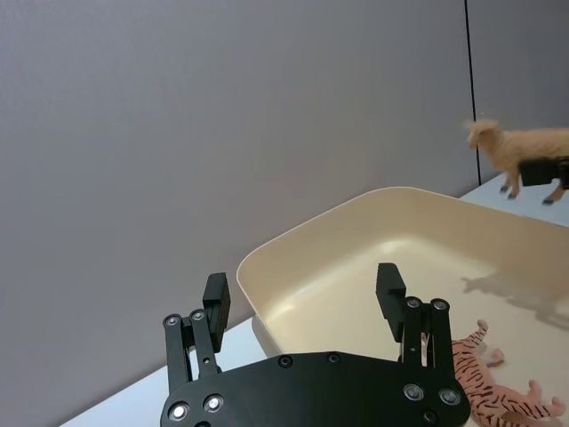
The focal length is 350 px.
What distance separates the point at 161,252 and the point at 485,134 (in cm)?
31.3

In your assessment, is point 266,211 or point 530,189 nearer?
point 266,211

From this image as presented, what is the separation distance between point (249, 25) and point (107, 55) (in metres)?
0.136

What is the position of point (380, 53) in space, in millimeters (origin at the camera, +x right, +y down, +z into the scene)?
(115, -189, 428)

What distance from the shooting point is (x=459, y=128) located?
529 millimetres

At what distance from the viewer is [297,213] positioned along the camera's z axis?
0.425 m

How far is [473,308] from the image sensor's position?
333 millimetres

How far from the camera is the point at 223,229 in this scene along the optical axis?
0.384 metres

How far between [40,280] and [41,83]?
169 mm

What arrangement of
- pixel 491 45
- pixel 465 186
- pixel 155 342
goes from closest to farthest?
pixel 155 342 → pixel 491 45 → pixel 465 186

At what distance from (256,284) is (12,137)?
0.258 m

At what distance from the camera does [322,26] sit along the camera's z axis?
0.381m

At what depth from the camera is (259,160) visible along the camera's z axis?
38.5 centimetres

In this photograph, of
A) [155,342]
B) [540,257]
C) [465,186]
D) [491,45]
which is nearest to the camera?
[540,257]

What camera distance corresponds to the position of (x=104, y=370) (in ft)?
1.160

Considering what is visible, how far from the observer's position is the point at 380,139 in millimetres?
461

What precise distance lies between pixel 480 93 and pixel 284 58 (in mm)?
331

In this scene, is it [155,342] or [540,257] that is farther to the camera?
[155,342]

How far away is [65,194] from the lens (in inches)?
11.96

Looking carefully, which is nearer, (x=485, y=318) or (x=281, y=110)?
(x=485, y=318)

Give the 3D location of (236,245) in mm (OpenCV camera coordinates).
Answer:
(-56, 43, 396)

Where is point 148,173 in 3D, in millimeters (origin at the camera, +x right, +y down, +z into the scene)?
(-131, -34, 333)

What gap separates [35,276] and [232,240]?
0.606ft
